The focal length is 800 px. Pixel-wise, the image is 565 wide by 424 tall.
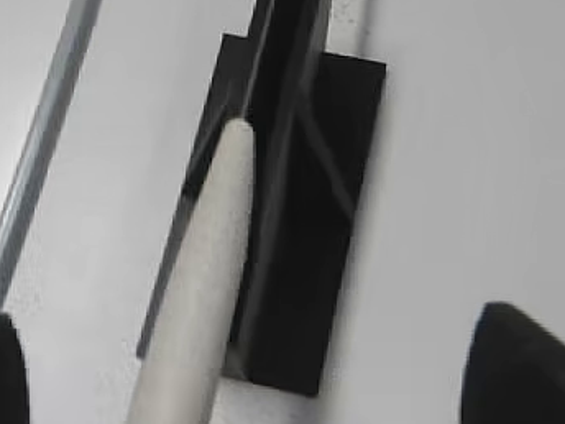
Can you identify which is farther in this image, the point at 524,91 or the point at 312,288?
the point at 524,91

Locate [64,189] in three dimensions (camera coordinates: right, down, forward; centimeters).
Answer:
(-9.9, -1.0, 36.4)

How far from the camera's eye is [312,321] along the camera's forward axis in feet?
1.132

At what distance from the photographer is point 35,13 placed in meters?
0.380

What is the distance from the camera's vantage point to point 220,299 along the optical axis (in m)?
0.207

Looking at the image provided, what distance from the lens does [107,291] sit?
1.153 ft

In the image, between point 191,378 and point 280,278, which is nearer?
point 191,378

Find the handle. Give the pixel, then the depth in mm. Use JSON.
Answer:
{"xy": [179, 416], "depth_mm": 194}

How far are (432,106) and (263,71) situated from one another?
0.524 feet

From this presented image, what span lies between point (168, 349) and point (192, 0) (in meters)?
0.236

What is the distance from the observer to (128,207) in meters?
0.362

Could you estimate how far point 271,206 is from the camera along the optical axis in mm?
251

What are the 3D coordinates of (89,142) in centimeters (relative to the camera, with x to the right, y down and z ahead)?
(-8.9, -3.2, 37.0)

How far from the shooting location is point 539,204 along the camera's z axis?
36.4cm

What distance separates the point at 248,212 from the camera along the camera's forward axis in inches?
8.77

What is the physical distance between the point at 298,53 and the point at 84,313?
167 mm

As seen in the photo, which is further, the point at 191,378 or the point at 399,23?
the point at 399,23

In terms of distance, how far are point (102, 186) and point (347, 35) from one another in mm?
136
